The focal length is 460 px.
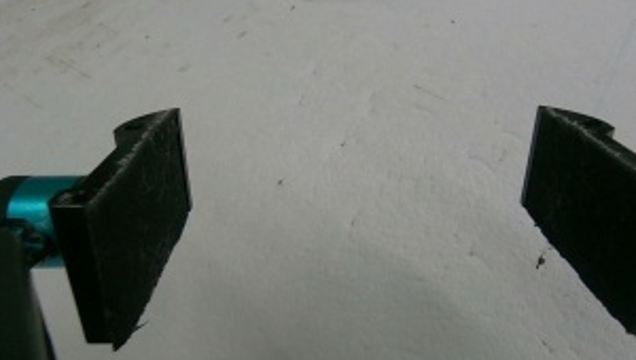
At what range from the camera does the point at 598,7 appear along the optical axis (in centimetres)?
21.6

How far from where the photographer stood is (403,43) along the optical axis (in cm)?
20.2

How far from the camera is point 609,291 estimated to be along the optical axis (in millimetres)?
82

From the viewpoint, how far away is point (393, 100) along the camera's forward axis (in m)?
0.181

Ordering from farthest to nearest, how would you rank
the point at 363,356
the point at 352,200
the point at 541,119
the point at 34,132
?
the point at 34,132 > the point at 352,200 > the point at 363,356 > the point at 541,119

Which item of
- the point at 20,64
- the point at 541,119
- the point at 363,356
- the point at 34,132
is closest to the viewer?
the point at 541,119

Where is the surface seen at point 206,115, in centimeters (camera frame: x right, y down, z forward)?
(-4.3, -2.5, 17.8)

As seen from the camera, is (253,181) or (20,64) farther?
(20,64)

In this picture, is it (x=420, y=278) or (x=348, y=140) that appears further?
(x=348, y=140)

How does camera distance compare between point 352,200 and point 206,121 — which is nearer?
point 352,200

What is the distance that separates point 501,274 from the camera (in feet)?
0.447

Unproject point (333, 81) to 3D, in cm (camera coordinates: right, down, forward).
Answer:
(0.7, -4.1, 18.8)

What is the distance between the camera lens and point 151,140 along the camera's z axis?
0.299ft

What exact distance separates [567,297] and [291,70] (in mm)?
130

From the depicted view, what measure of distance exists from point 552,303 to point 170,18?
0.650 feet

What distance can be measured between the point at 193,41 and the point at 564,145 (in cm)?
16.5

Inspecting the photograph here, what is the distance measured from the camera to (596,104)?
17.7 cm

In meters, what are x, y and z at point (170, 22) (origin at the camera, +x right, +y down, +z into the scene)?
(-0.070, -0.075, 0.216)

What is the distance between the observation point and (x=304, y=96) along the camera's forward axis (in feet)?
0.602

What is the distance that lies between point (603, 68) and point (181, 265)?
0.183 m

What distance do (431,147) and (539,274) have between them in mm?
55

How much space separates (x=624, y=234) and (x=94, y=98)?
0.604 feet

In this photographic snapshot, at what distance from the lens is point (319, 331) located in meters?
0.128
